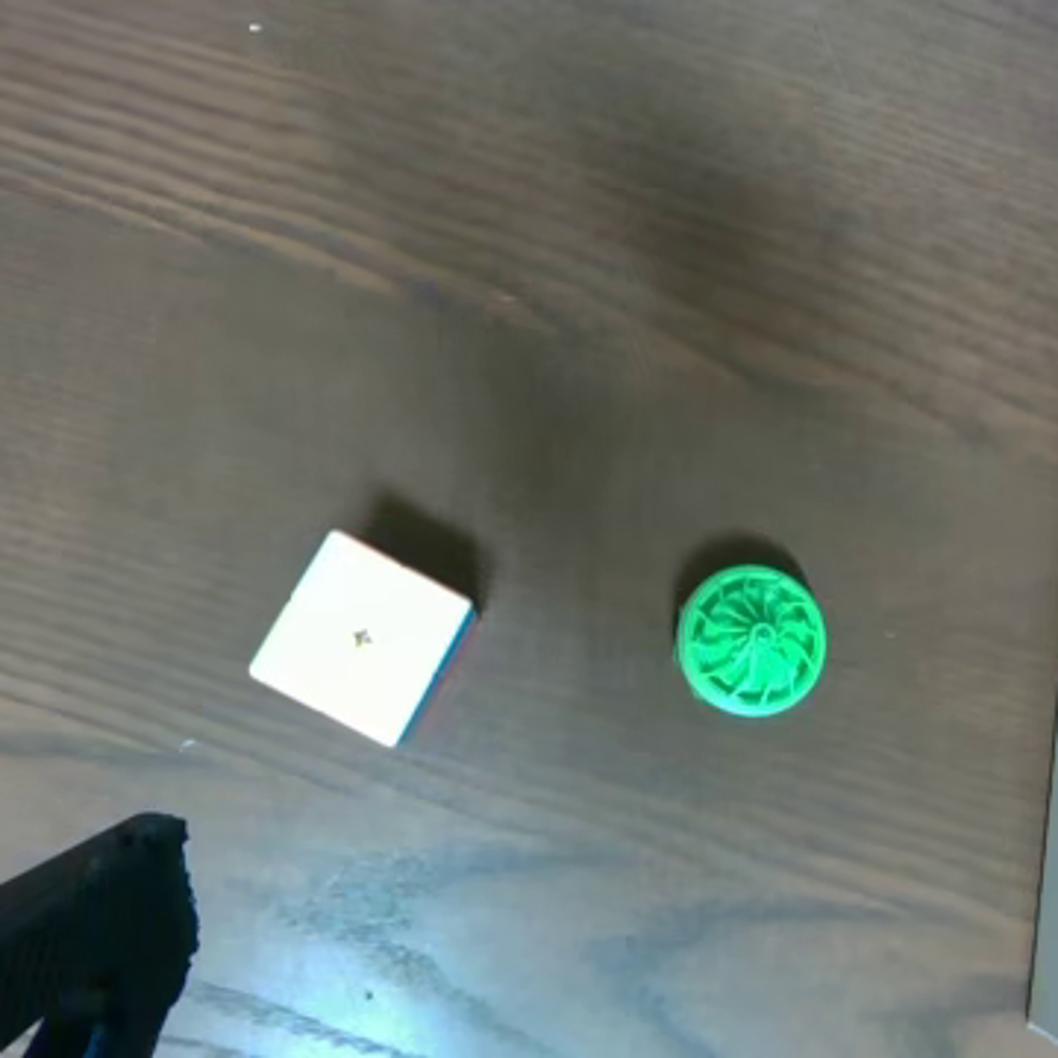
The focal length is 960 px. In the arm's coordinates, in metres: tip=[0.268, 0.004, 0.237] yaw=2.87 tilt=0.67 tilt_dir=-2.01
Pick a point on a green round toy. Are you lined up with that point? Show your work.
Green round toy: pixel (753, 633)
Where the gripper would land, going straight down: (531, 763)
Error right in the picture ≈ 0.074 m
Error up in the picture ≈ 0.045 m
Picture right, in the arm's axes = (cos(yaw), sin(yaw)) = (cos(2.87), sin(2.87)) = (-0.963, 0.268)
Picture up, in the arm's axes = (-sin(yaw), cos(yaw)) = (-0.268, -0.963)
Move = error right · picture right + error up · picture up = 0.074 · (-0.963, 0.268) + 0.045 · (-0.268, -0.963) = (-0.083, -0.024) m
Goal = tip + move = (0.268, 0.004) + (-0.083, -0.024) = (0.185, -0.020) m
Length of the move = √((-0.083)² + (-0.024)²) = 0.086 m
Lined up (within 0.02 m)? 0.086 ≥ 0.02, so no
